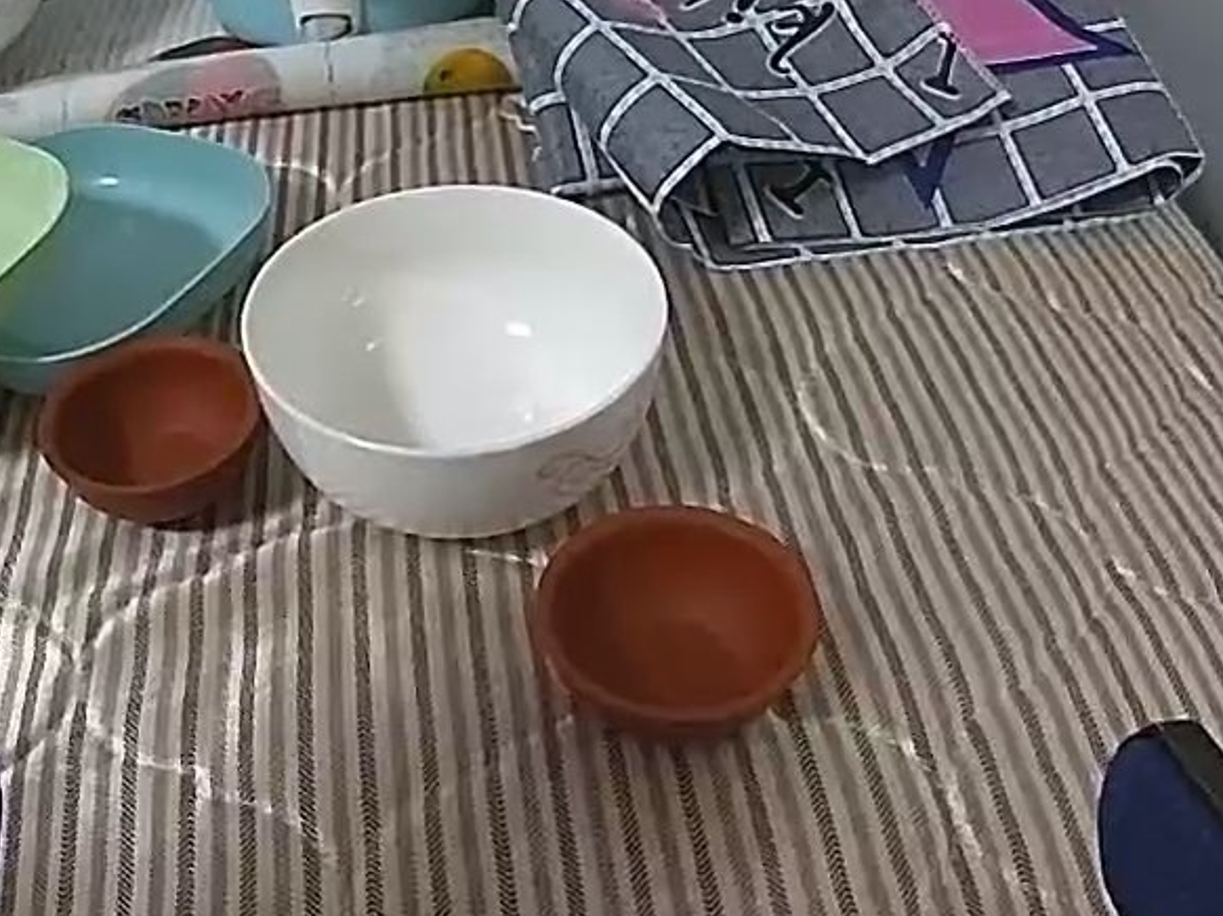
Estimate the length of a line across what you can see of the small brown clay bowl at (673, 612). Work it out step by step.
Actual size ≈ 7.4 cm
Edge pixels: (530, 623), (822, 623)
Apparent size = 822 - 530 = 292 px
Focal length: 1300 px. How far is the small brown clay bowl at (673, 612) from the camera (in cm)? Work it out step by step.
Depth = focal length · actual size / apparent size = 1300 · 7.4 / 292 = 32.9 cm
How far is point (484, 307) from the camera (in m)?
0.415
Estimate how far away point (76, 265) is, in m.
0.484
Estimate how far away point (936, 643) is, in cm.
34.4
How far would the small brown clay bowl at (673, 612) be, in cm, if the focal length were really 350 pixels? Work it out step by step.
Depth = focal length · actual size / apparent size = 350 · 7.4 / 292 = 8.9 cm
